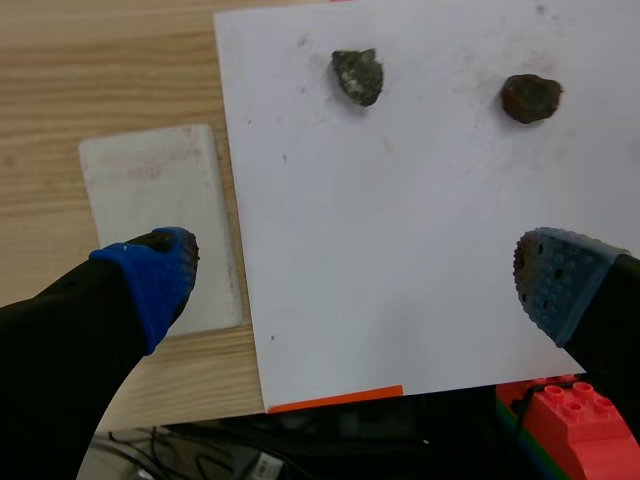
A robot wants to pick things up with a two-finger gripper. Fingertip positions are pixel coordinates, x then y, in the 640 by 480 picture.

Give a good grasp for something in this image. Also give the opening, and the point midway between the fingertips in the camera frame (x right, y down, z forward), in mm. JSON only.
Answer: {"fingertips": [[513, 142], [535, 61]], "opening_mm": 41, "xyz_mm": [102, -74, 198]}

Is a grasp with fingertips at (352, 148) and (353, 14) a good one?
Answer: Yes

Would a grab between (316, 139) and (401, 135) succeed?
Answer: No

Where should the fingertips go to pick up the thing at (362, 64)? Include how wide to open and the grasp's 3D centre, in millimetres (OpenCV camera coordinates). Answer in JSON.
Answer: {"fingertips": [[306, 58], [397, 104]], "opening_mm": 50, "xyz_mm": [14, -81, 192]}

